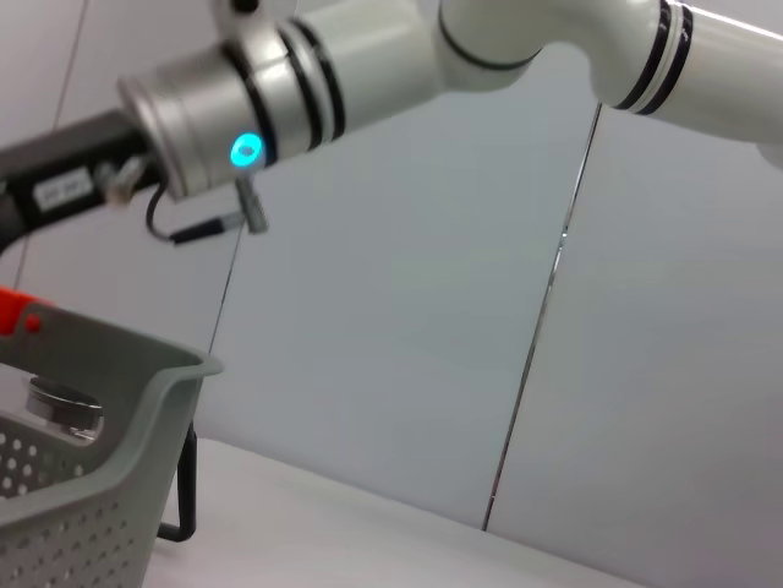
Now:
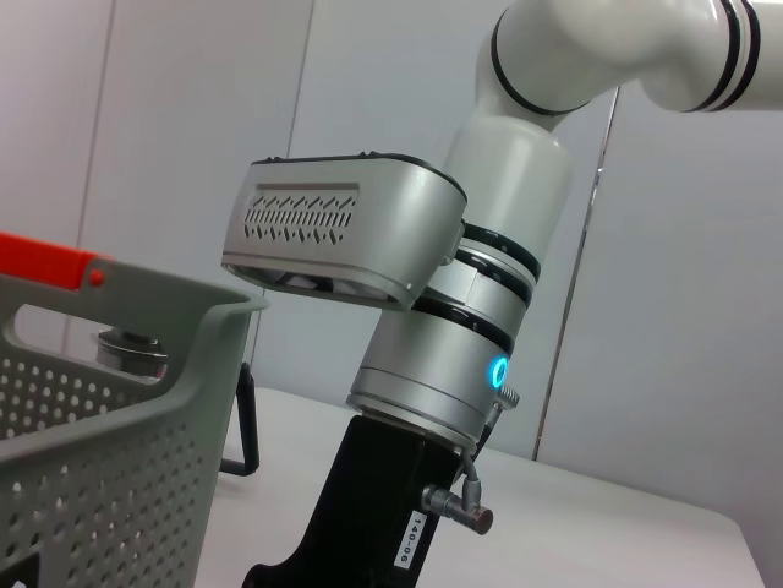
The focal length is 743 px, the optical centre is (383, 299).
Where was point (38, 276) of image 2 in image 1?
out of view
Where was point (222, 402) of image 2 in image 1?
[161, 477]
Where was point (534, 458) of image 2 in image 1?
[482, 528]
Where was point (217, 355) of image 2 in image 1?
[160, 425]
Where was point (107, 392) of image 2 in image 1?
[32, 451]
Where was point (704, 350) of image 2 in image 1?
[659, 425]
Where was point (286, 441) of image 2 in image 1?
[227, 500]
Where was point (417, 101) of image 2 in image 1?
[386, 154]
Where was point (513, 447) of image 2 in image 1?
[463, 515]
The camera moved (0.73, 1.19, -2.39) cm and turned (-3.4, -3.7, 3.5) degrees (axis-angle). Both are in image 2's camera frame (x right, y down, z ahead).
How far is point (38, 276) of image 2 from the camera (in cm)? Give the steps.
Match in image 1: out of view, so can't triangulate
Depth by eye ≈ 43.5 cm
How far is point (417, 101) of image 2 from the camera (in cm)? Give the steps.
Match in image 1: (386, 154)
Lens distortion: small
Without the rotation = (386, 154) rotated by (3.4, 3.7, -3.5) degrees = (424, 106)
Disparity in x = 424 − 417 = 7 px, too small to triangulate
Depth by eye ≈ 89.8 cm
